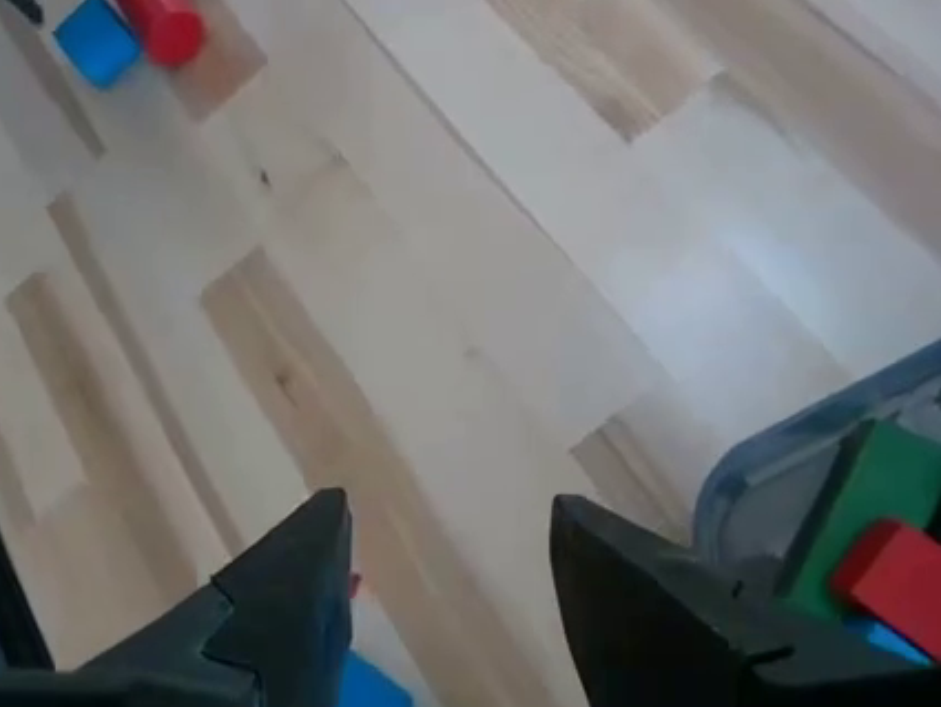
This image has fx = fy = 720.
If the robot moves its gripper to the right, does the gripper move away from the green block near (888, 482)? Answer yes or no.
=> No
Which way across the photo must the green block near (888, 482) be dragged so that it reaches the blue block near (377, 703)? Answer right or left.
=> Left
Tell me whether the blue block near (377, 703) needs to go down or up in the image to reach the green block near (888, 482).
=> Up
